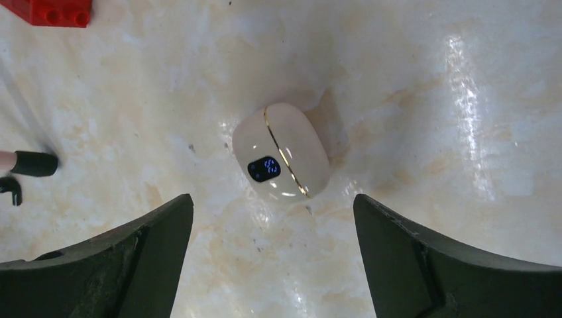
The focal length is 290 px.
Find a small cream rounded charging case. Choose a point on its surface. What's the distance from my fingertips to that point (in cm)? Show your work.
Where the fingertips would meet: pixel (273, 200), depth ≈ 14.9 cm
Small cream rounded charging case: pixel (280, 152), depth ≈ 14.0 cm
Ahead = object depth - fingertip depth = 14.0 - 14.9 = -0.9 cm
Right of the fingertips ≈ 0.3 cm
Down from the fingertips ≈ -2.4 cm
Total distance = √(ahead² + right² + down²) = √((-0.9)² + 0.3² + (-2.4)²) = 2.6 cm
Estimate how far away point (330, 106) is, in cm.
14.9
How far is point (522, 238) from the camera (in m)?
0.144
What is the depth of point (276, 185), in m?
0.149
